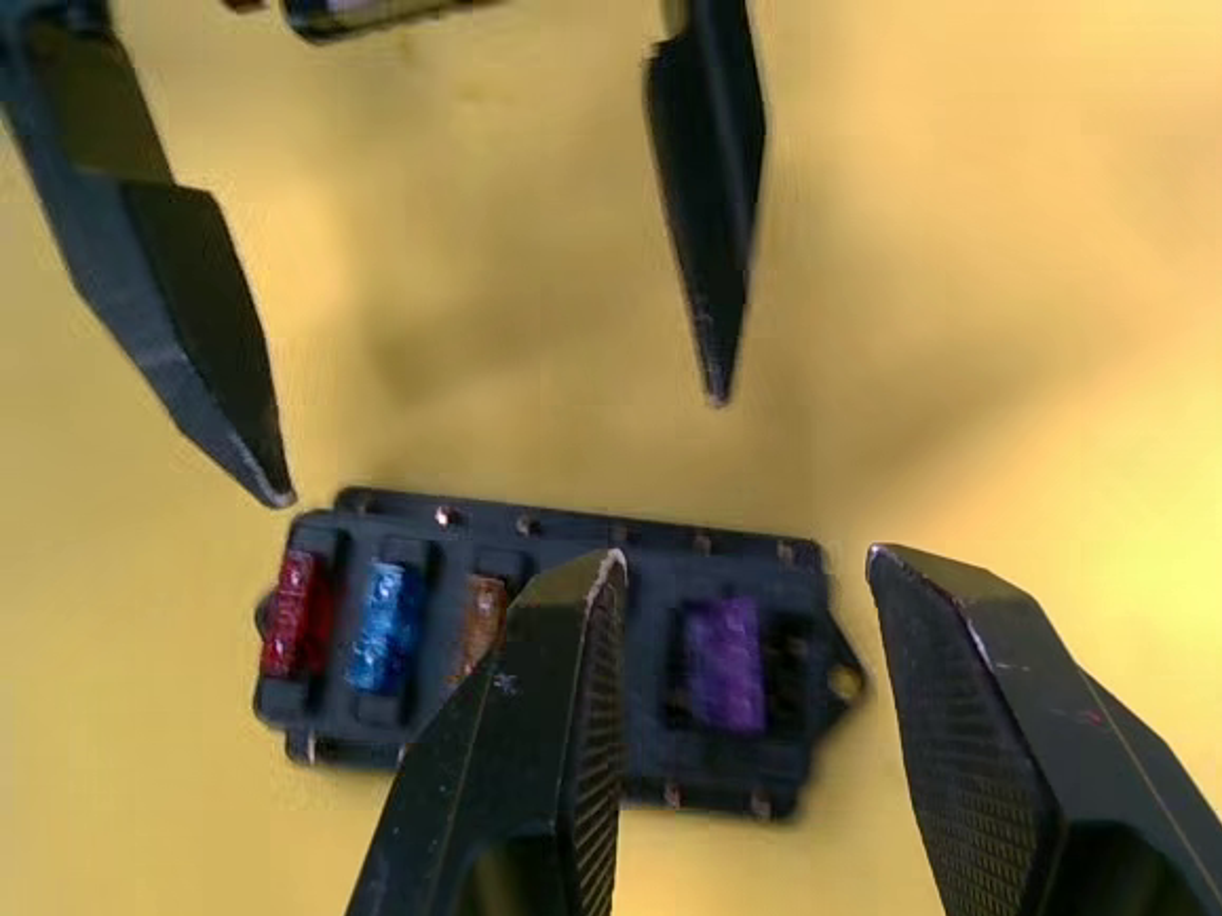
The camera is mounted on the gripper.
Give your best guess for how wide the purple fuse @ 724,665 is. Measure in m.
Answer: 0.012 metres
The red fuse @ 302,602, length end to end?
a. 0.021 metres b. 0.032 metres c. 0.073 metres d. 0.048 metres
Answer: a
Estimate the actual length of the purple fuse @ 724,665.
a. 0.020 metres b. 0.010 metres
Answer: a
